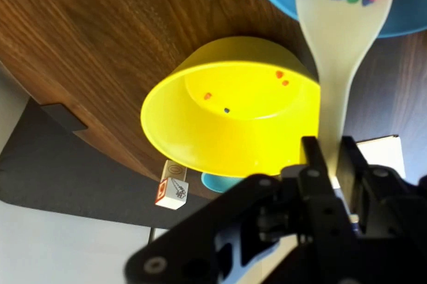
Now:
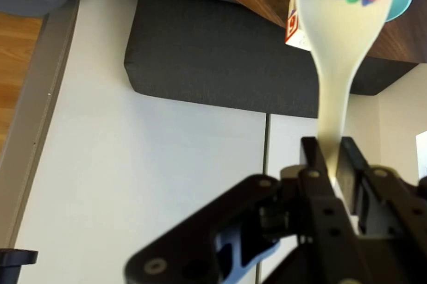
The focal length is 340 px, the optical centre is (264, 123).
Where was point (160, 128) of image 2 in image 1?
[22, 244]
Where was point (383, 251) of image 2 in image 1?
on the gripper
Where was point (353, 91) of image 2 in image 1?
hidden
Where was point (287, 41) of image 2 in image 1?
[157, 202]
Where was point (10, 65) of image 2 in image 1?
out of view
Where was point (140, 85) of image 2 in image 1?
[7, 194]
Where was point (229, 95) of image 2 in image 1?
[111, 208]
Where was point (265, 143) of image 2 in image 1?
hidden
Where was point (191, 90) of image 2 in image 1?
[69, 202]
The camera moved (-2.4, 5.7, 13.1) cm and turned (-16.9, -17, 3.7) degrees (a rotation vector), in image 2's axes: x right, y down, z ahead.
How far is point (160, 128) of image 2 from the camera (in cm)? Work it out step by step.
Match in image 1: (22, 244)
Lens distortion: small
Corrected for the turn = (22, 244) rotated by (16.9, 17, -3.7) degrees = (163, 139)
Shift in y = 139 - 128 = 11 px
Pixels from centre = 139 - 123 = 16 px
Depth = (focal length * move down - pixels from centre * move ahead) / shift = (340 * 5.7 - 16 * 13.1) / 11 = (1938 - 209.6) / 11 = 1728.4 / 11 = 157.1 cm
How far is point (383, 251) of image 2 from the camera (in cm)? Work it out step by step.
Match in image 1: it moves with the camera, so can't triangulate
Depth ≈ 9.0 cm
